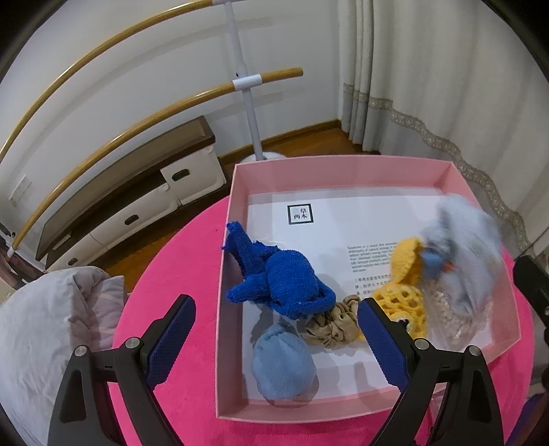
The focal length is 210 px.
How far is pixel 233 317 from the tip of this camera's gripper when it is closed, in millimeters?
92

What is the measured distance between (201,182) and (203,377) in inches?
39.89

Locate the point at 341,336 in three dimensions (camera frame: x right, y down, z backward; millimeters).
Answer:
(63, 94, -187)

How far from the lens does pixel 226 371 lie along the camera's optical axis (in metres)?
0.163

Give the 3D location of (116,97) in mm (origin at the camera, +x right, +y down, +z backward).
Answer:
(-741, -652, -647)

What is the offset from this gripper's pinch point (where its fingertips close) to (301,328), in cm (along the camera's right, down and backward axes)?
(2.6, 5.6, -7.3)

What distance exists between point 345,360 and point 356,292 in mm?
73

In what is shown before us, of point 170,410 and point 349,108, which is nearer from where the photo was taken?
point 170,410

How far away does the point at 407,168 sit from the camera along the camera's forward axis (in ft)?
0.854

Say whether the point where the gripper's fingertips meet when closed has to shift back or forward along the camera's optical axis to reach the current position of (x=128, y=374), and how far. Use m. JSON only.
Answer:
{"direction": "back", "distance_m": 0.082}

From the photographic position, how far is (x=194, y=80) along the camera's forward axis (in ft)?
2.556

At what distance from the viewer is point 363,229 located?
257 millimetres

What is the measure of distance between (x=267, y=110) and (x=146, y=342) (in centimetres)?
131.5

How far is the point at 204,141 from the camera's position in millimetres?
902

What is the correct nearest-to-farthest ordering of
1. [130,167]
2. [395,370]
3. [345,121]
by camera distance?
[395,370] → [130,167] → [345,121]

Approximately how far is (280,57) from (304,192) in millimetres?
1055

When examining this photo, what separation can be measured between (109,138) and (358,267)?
3.995ft

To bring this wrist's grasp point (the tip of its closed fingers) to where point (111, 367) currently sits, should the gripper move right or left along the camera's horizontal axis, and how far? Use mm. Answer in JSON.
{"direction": "left", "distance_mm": 60}

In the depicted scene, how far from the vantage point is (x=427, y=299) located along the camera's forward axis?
0.644 feet

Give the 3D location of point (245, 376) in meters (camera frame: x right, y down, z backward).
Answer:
(-0.031, 0.140, -0.185)

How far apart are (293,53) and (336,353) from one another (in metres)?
1.291

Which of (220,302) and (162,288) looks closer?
(220,302)

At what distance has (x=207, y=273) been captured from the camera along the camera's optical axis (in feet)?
0.829

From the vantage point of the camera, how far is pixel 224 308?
0.186m

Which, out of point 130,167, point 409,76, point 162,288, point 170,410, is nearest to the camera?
point 170,410

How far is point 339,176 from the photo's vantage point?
0.916ft

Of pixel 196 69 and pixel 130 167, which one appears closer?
pixel 196 69
